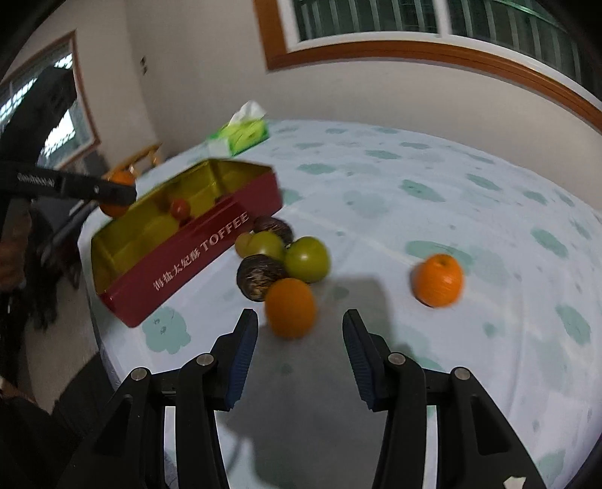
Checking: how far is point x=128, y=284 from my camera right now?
~0.161 m
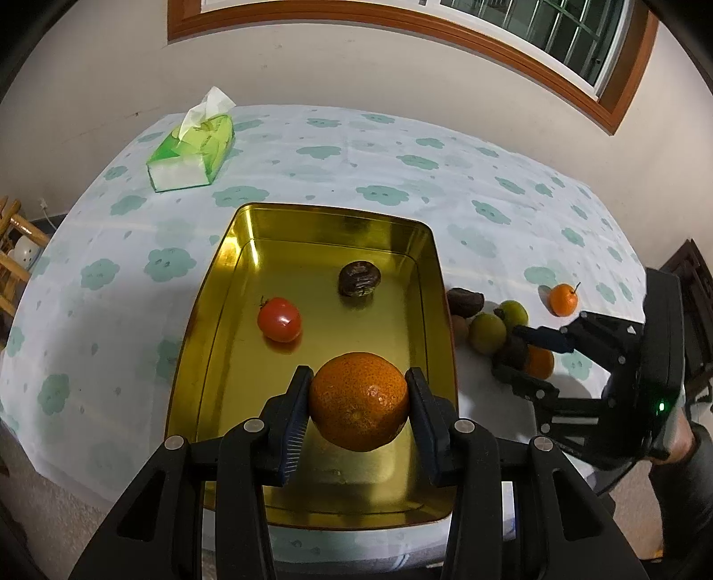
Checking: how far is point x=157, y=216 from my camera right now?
~0.262 m
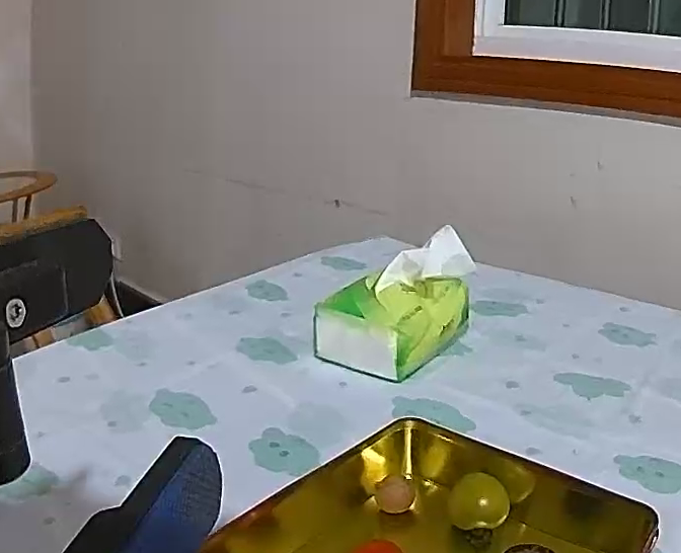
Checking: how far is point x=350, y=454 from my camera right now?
~0.356 m
